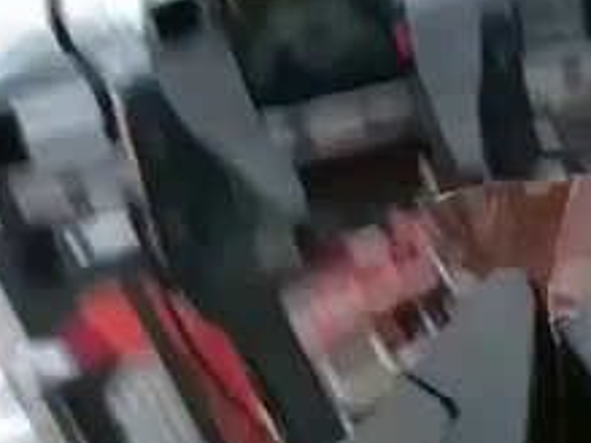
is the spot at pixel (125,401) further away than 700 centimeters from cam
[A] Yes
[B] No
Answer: B
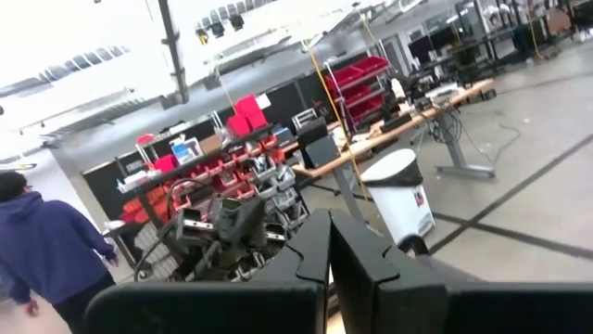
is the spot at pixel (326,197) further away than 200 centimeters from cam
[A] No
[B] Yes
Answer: B
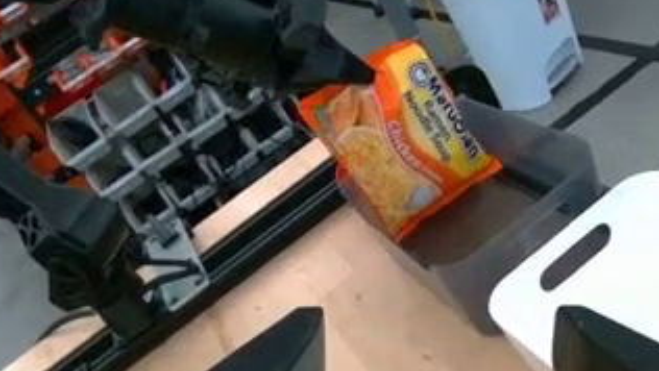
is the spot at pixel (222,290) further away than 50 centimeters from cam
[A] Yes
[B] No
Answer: A
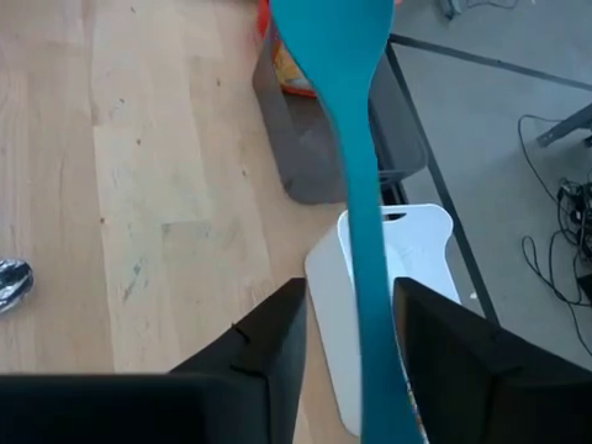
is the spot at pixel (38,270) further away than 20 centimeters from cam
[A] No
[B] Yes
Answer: B
